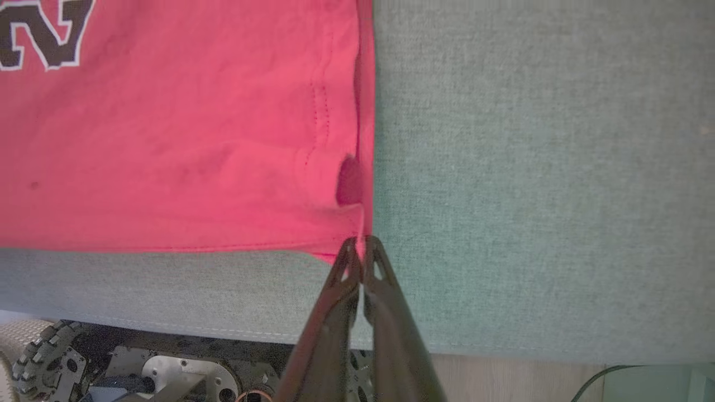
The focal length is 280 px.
Looking at the spot at pixel (x=151, y=128) and the spot at pixel (x=628, y=167), the camera sits closer to the spot at pixel (x=628, y=167).
Looking at the spot at pixel (x=56, y=133) and the spot at pixel (x=527, y=89), the camera sits closer to the spot at pixel (x=527, y=89).
The spot at pixel (x=628, y=167) and the spot at pixel (x=151, y=128) sit about 233 millimetres from each other.
The camera depth at the spot at pixel (x=625, y=248) is 128 millimetres.
